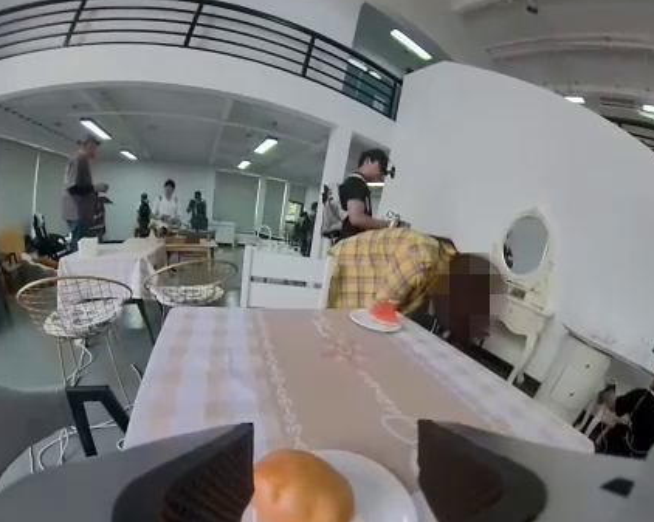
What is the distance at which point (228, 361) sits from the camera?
359 mm

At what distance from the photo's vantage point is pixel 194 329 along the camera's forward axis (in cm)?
44.2

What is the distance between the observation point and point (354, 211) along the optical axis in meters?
1.63

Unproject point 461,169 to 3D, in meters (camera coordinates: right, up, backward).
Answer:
(1.592, 1.169, -2.604)

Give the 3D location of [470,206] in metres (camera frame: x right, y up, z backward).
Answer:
(1.624, 0.680, -2.466)

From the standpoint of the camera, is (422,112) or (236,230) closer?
(422,112)

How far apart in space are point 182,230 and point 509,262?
461.6 centimetres

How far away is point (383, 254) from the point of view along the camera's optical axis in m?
0.97

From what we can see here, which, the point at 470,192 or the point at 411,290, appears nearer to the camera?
the point at 411,290

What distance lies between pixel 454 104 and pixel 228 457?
385.1cm

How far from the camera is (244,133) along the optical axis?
4212 millimetres

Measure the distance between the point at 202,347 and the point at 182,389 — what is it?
4.65 inches

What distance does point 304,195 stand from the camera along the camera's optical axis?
235.95 inches

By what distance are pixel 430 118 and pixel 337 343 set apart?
3.70 metres

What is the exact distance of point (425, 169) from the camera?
307.1 centimetres

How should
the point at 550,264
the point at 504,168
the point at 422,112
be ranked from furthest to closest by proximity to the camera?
the point at 422,112, the point at 504,168, the point at 550,264

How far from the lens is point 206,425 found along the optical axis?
221 millimetres
